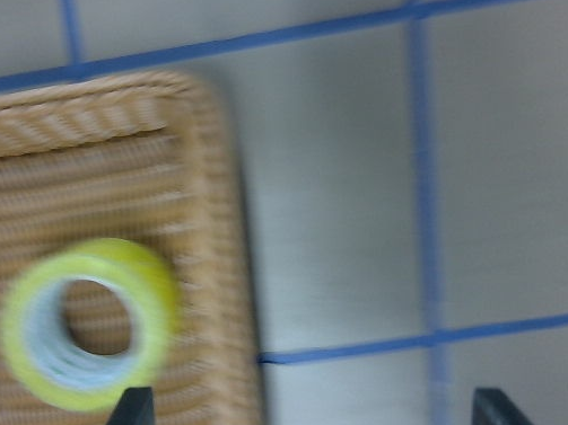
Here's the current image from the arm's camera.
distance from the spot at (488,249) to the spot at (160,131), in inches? about 10.5 inches
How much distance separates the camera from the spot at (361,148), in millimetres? about 400 millimetres
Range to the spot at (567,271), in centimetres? about 41.5 centimetres
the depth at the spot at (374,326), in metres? about 0.422 metres
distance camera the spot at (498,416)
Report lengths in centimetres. about 13.1 centimetres
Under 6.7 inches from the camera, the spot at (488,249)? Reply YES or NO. NO
